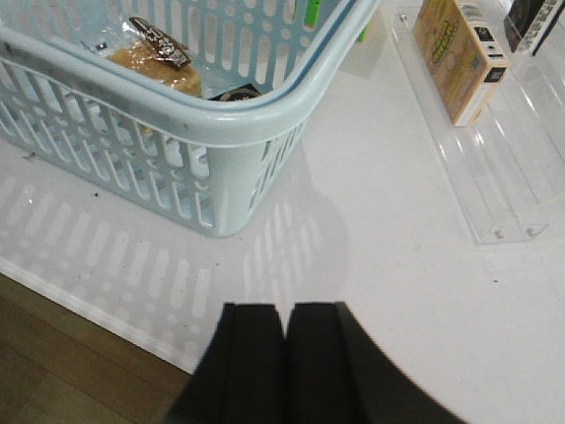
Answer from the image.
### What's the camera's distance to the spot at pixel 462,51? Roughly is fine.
The depth is 49 cm.

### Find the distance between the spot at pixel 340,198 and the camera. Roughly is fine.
The spot at pixel 340,198 sits about 46 cm away.

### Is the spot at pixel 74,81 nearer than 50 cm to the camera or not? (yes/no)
Yes

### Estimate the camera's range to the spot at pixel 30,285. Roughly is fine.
It's about 38 cm away.

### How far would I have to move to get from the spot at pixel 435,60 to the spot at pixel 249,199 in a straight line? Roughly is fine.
It comes to 30 cm.

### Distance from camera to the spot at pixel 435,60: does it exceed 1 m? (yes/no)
No

